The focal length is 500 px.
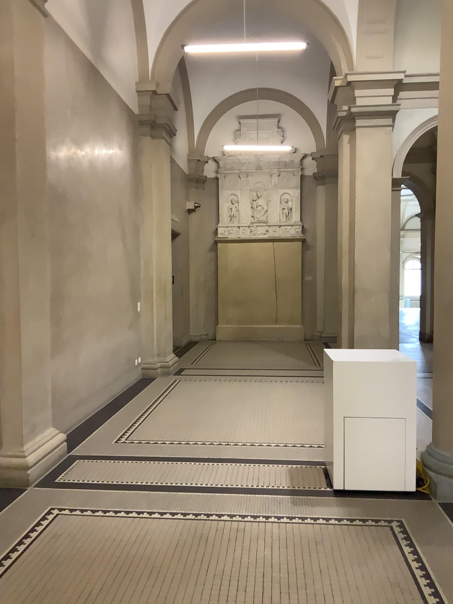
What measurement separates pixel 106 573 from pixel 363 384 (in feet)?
6.94

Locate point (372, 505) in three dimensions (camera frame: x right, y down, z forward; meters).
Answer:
(1.04, 1.48, 3.56)

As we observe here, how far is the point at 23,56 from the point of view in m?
4.07

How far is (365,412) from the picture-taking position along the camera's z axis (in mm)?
3721

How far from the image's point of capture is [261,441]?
4863 mm

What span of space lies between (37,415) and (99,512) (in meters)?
1.17

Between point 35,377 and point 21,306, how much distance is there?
63 cm

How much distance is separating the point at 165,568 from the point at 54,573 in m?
0.61

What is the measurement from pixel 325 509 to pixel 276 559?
733 millimetres

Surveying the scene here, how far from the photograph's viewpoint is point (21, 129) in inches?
157

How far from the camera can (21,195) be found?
3.96 metres

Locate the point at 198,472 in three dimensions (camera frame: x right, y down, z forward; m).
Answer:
(-0.23, 1.47, 4.18)

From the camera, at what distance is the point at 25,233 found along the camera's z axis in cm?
399

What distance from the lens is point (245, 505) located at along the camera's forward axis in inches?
140

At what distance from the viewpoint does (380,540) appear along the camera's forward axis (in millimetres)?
3070

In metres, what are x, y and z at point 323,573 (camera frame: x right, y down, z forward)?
(0.53, 1.51, 2.74)

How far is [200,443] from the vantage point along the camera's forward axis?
4840mm

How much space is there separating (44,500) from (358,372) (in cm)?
248
